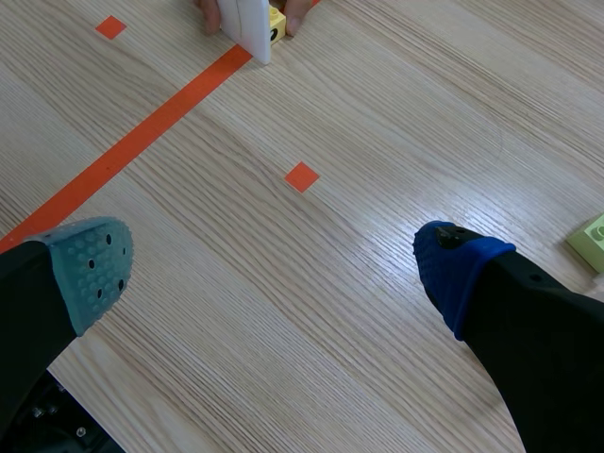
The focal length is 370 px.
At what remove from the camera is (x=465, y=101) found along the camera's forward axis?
32.4 cm

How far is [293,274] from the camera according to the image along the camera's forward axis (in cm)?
26.2

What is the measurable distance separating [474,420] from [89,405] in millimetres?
245

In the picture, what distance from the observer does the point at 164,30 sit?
0.328m

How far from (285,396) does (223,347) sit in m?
0.051

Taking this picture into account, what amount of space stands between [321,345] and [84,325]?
17.5cm

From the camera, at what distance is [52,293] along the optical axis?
83 millimetres

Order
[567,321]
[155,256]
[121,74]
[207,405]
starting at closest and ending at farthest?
[567,321]
[207,405]
[155,256]
[121,74]

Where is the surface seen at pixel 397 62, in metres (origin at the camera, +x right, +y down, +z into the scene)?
(0.082, -0.147, 0.333)

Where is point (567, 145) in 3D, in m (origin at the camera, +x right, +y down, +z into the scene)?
(0.225, -0.068, 0.315)

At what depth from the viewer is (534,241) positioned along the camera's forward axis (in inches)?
11.16

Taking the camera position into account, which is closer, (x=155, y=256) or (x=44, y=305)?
(x=44, y=305)

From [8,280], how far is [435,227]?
0.336ft

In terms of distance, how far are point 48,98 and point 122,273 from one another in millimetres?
271

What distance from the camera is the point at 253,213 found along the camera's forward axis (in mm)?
275

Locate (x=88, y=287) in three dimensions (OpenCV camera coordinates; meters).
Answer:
(-0.056, 0.016, 0.094)

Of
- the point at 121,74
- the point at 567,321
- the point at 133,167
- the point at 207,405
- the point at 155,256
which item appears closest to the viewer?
the point at 567,321

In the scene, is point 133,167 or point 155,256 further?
point 133,167

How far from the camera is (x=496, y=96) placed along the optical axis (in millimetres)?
328

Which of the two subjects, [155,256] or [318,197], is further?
[318,197]

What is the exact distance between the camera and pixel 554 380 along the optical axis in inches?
2.68

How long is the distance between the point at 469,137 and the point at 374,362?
20.1cm

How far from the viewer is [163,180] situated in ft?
0.916
